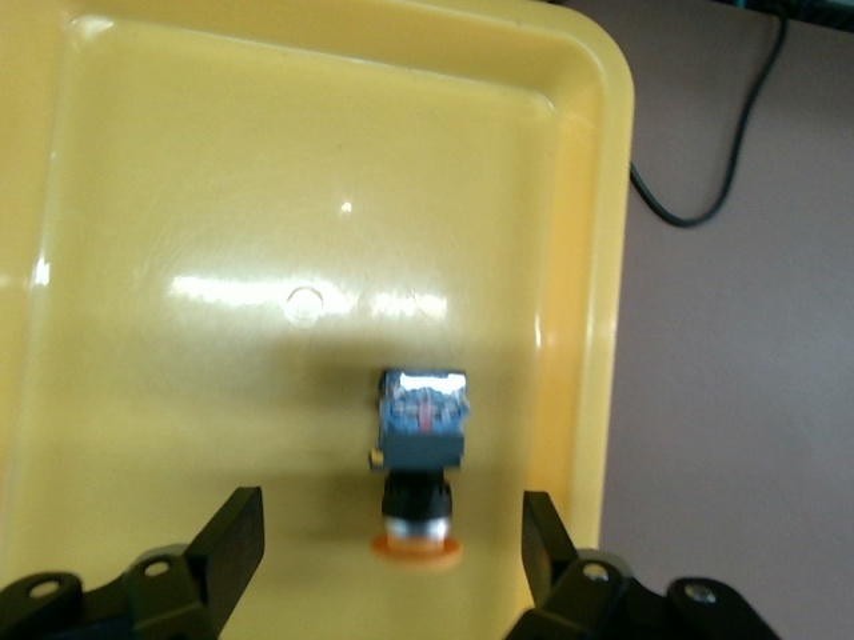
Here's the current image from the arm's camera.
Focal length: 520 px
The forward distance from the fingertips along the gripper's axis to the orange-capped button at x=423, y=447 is 42 mm.
